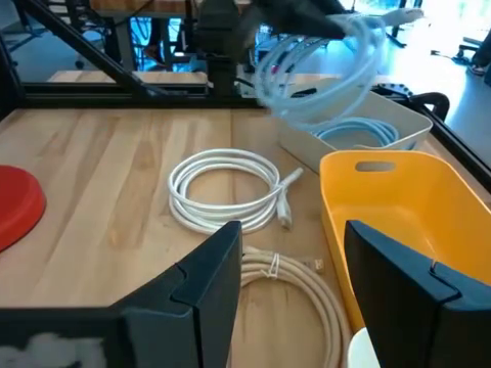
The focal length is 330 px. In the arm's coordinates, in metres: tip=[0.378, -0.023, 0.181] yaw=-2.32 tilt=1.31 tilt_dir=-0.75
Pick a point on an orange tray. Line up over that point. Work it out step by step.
Orange tray: at (397, 189)
Going straight down, the gripper lands: below the image
Offset right in the image ≈ 0.141 m
Offset up in the image ≈ 0.240 m
Image right, in the arm's axes = (cos(yaw), sin(yaw)) = (cos(-2.32), sin(-2.32)) = (-0.681, -0.732)
Image up, in the arm's axes = (-sin(yaw), cos(yaw)) = (0.732, -0.681)
Move = offset right × image right + offset up × image up = 0.141 × (-0.681, -0.732) + 0.240 × (0.732, -0.681) = (0.080, -0.267) m
Target = tip + move = (0.378, -0.023) + (0.080, -0.267) = (0.458, -0.290) m
Length of the move = √(0.080² + (-0.267)²) = 0.279 m
Lined up to begin with (within 0.02 m)? 0.279 ≥ 0.02, so no
